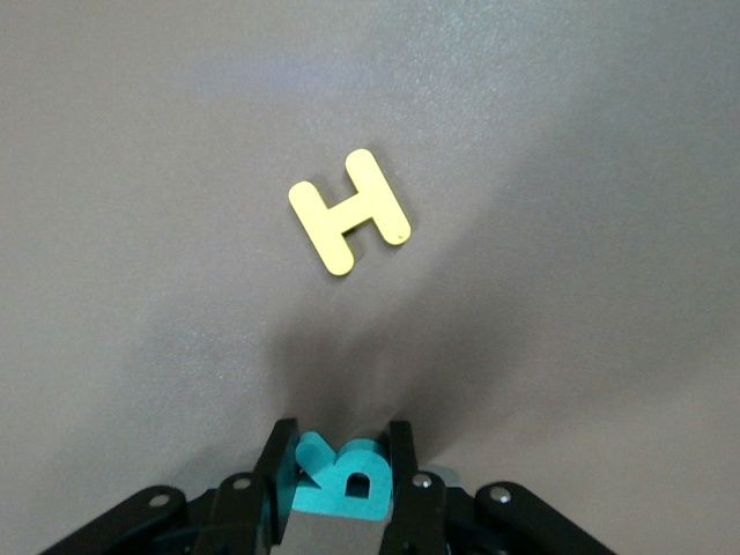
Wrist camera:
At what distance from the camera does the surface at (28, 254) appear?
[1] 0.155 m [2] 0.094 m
1
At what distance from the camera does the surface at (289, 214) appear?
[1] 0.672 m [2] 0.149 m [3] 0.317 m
2
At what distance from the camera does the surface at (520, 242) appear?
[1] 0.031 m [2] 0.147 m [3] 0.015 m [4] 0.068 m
2
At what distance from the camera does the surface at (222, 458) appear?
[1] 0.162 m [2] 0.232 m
1
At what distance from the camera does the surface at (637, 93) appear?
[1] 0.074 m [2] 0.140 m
2
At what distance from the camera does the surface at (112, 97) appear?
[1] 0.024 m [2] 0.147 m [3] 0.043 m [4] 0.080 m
2
